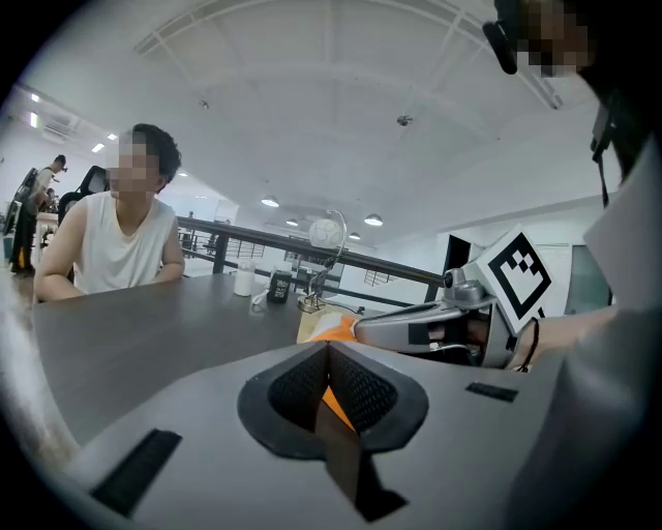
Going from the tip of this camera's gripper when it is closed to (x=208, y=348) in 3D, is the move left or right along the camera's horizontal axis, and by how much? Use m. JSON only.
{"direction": "left", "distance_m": 0.219}

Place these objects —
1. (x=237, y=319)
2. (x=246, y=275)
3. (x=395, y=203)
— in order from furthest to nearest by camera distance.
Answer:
(x=395, y=203) > (x=246, y=275) > (x=237, y=319)

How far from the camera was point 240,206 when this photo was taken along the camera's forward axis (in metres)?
4.90

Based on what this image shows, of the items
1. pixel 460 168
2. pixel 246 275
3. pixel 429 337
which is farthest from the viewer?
pixel 460 168

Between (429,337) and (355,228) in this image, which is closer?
(429,337)

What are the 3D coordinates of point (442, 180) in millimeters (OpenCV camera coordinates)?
(2642, -1983, 2904)

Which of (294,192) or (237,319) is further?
(294,192)

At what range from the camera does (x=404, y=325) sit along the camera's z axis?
0.12m

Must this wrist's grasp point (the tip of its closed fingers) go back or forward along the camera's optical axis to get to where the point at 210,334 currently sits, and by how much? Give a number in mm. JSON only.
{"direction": "forward", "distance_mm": 144}

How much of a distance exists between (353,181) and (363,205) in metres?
1.02

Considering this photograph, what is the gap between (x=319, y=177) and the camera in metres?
4.04

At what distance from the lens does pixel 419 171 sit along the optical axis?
2.96 metres

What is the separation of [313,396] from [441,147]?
3.77 meters

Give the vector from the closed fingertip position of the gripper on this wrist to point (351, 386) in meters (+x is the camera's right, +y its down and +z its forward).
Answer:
(0.005, 0.017, -0.033)

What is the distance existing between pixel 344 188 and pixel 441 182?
255.2 cm

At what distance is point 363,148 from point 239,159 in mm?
3084

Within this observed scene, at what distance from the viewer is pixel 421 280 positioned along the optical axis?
34.78 inches

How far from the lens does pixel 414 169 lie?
2952 mm

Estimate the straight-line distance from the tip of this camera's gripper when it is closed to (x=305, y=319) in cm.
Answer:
21.7

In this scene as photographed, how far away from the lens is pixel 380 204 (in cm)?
454.3

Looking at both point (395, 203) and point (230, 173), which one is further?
point (395, 203)

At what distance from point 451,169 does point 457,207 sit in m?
0.91

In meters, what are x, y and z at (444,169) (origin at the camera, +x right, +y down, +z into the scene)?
(2.528, -2.113, 2.637)

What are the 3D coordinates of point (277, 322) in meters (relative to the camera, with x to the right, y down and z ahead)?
(-0.139, 0.155, 0.400)

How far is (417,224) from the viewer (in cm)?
396.3

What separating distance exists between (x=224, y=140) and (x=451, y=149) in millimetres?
4620

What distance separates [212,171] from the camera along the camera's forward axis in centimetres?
286.5
